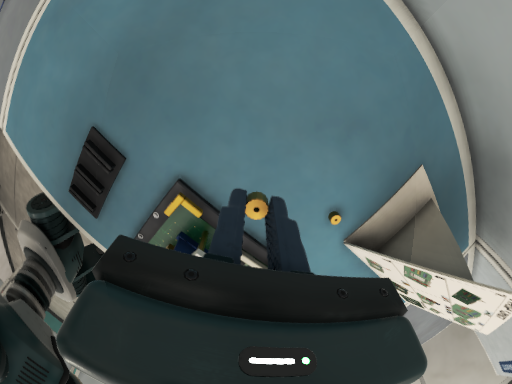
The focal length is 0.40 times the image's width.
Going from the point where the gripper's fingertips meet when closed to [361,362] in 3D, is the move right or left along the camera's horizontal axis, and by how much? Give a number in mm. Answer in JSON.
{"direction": "right", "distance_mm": 28}

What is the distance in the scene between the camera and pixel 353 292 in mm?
61

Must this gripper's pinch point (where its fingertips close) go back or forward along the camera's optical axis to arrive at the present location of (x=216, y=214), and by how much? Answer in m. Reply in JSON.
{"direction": "forward", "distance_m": 0.125}

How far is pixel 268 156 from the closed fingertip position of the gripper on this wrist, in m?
0.117

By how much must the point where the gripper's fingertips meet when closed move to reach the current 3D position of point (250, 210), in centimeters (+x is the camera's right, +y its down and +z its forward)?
(-0.4, 0.4, -0.9)

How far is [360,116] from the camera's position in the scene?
0.231 metres

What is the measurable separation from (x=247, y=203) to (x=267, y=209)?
0.015m

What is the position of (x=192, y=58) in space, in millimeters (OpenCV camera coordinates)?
(-76, -159, 198)

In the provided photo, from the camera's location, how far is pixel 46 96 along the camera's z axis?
19.0cm

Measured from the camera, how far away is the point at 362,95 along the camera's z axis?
218 millimetres

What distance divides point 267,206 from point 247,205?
0.046ft

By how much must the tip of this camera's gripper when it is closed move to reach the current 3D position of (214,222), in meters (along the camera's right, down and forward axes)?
(-0.059, 0.034, 0.131)

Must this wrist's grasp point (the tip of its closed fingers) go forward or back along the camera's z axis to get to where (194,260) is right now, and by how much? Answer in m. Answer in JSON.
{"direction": "back", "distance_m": 0.092}

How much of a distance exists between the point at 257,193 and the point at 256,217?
17 mm

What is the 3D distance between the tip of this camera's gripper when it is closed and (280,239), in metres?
0.053

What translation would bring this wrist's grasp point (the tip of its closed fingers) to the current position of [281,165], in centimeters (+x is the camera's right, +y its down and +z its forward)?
(3.3, -4.3, 10.8)

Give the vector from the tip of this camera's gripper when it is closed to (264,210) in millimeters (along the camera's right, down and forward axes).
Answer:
(6, 4, -9)

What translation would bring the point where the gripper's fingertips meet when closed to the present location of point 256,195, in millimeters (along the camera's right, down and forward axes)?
(0, -7, -8)

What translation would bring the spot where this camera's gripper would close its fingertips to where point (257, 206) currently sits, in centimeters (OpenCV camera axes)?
(0.1, 0.1, -1.0)

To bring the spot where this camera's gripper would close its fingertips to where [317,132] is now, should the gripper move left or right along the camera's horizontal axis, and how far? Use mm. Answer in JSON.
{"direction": "right", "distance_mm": 77}
